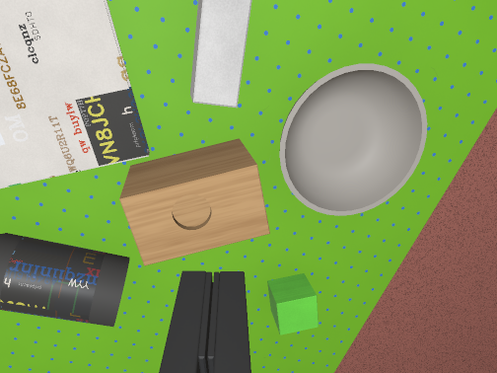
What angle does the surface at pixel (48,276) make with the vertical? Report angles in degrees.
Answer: about 52 degrees
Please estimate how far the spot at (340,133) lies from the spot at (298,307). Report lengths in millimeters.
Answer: about 116 mm
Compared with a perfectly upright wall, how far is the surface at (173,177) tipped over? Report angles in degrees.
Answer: about 0 degrees
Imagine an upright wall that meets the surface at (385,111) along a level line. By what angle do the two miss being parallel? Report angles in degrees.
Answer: about 46 degrees
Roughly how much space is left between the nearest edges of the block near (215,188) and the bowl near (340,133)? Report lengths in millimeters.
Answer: about 17 mm
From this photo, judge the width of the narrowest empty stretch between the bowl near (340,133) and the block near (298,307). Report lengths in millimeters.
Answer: about 59 mm
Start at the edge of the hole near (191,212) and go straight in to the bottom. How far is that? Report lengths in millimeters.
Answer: about 4 mm
